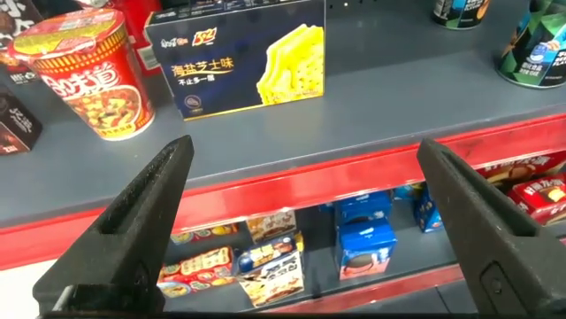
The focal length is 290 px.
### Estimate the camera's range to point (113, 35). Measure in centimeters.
24 cm

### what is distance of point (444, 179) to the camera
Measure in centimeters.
10 cm

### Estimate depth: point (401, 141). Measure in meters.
0.28 m

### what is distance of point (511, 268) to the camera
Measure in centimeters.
7 cm

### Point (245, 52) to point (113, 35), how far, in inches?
4 in

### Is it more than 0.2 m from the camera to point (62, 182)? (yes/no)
Yes

